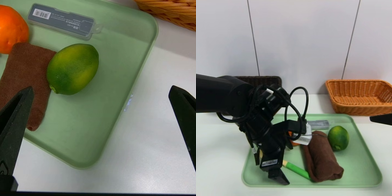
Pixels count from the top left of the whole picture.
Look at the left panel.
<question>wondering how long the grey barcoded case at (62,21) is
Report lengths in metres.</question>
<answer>Maybe 0.136 metres.</answer>
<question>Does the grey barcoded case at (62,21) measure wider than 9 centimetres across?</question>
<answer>no</answer>
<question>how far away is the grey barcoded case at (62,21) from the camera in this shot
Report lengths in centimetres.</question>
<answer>Roughly 30.6 centimetres.</answer>
